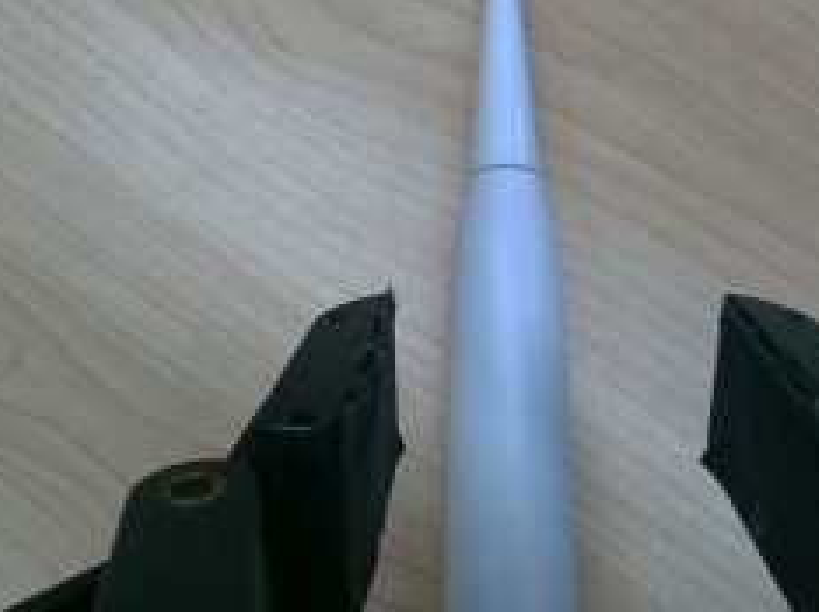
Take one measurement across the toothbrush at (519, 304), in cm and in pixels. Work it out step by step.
Real size ≈ 2.2 cm
Edge pixels: (453, 304), (561, 304)
Size in the image = 561 - 453 = 108 px
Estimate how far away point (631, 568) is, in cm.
16.0
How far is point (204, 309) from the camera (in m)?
0.168
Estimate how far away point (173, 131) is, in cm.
17.7
